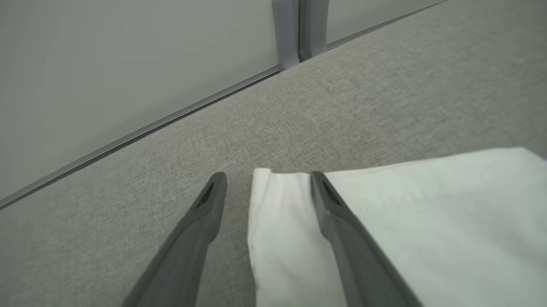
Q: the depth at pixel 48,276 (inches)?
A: 4.0in
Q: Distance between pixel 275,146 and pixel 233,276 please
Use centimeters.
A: 6.6cm
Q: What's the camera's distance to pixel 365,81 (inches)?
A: 4.9in
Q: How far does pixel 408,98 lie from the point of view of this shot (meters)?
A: 0.114m
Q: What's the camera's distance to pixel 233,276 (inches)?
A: 3.6in
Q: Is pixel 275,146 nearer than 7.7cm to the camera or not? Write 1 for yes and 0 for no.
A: 0
